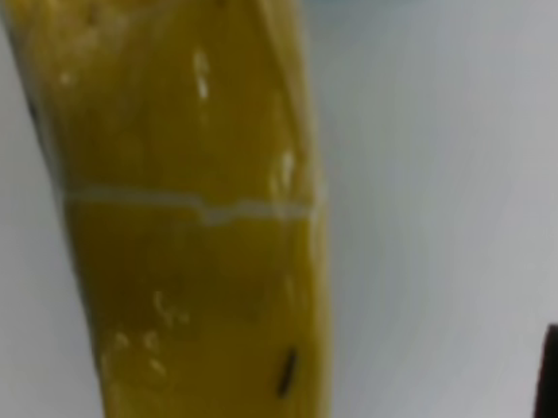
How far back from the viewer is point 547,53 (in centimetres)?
28.4

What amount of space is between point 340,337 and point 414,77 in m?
0.099

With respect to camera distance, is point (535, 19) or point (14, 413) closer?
point (535, 19)

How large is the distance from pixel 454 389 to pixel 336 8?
0.474 feet

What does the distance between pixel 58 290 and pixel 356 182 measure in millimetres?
122

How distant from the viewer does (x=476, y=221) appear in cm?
29.6

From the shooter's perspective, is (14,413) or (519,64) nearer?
(519,64)

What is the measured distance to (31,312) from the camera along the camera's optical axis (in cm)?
32.3

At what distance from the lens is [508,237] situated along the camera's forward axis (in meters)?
0.295

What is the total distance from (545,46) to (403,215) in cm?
7.4

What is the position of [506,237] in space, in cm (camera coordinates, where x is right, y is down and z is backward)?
(8.1, 1.0, -29.5)

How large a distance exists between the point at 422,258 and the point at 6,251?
0.159m

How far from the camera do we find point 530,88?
287 millimetres

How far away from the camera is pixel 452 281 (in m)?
0.300

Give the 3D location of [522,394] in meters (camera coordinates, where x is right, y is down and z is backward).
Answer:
(0.089, 0.068, -0.303)

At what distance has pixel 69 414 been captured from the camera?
12.88 inches

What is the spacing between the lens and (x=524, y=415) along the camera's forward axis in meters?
0.304

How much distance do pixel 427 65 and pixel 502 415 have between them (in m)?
0.130

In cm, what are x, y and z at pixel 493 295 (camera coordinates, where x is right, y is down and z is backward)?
(7.7, 3.1, -29.9)

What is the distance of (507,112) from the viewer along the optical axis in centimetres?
28.9
